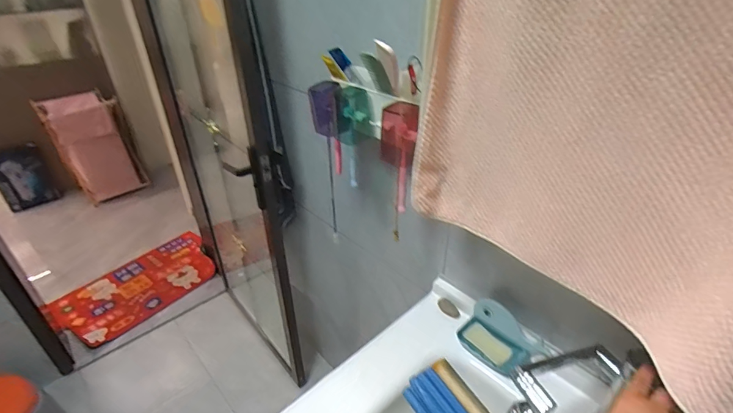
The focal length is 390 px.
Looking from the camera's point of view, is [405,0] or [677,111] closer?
[677,111]

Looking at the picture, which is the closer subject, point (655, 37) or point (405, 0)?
point (655, 37)

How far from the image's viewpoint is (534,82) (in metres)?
0.438

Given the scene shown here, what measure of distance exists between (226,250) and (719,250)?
204.9 cm

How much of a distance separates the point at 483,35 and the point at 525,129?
0.122 metres

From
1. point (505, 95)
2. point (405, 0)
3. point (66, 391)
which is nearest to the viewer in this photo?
point (505, 95)

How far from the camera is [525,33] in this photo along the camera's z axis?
0.422 metres

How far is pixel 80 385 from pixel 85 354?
0.526 feet

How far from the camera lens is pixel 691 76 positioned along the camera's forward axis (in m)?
0.331

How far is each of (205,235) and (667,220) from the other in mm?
2064

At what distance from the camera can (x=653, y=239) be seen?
0.400 m

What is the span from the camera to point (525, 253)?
0.532m

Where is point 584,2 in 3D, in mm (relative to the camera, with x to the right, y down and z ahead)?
(206, -192, 372)

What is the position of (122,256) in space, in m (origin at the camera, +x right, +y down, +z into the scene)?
(-1.418, 0.293, 2.292)

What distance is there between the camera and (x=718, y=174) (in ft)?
1.113

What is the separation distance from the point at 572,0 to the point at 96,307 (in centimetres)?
209.9

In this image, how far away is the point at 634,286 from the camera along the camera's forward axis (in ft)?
1.416

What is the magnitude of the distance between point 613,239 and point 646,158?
0.099 m

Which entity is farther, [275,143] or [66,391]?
[66,391]

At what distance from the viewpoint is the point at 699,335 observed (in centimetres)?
36.0

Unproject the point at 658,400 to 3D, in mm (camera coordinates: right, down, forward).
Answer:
(329, 219, 446)

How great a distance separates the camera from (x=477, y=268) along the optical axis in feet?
2.733

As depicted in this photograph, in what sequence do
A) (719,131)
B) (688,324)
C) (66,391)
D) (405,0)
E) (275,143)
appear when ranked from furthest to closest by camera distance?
(66,391)
(275,143)
(405,0)
(688,324)
(719,131)
